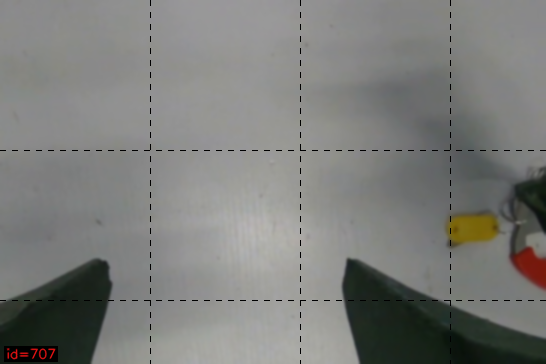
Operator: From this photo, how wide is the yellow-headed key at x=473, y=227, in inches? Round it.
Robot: 1 in
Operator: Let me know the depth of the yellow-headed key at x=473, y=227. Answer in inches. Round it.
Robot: 13 in
